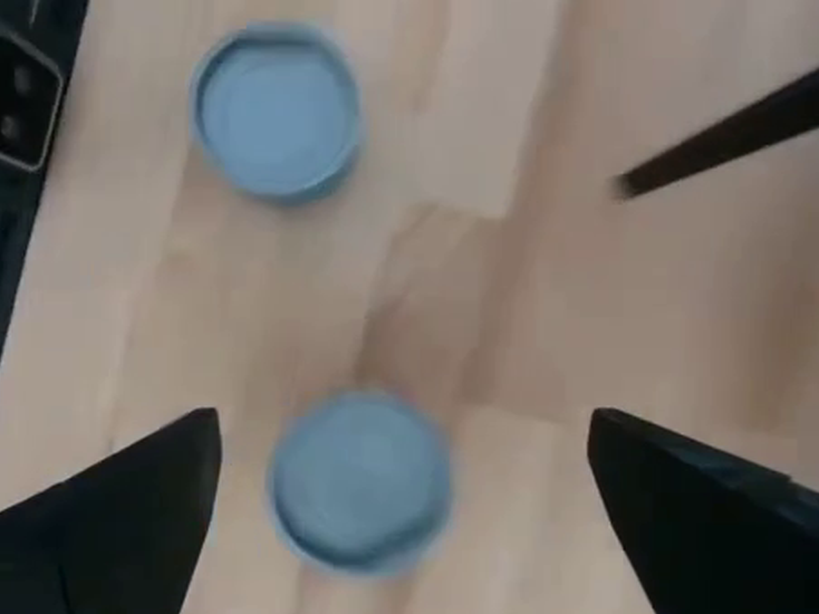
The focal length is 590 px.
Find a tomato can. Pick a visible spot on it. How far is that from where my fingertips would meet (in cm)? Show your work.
Where the fingertips would meet: at (415, 429), depth ≈ 10.9 cm
Tomato can: at (359, 480), depth ≈ 20.7 cm
Forward = object depth − fingertip depth = 20.7 − 10.9 = 9.8 cm
Right of the fingertips ≈ -1.0 cm
Down from the fingertips ≈ 3.5 cm
Distance = √(forward² + right² + down²) = √(9.8² + (-1.0)² + 3.5²) = 10.5 cm
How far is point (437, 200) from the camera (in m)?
0.254
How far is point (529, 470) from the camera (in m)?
0.258
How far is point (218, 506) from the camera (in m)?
0.257
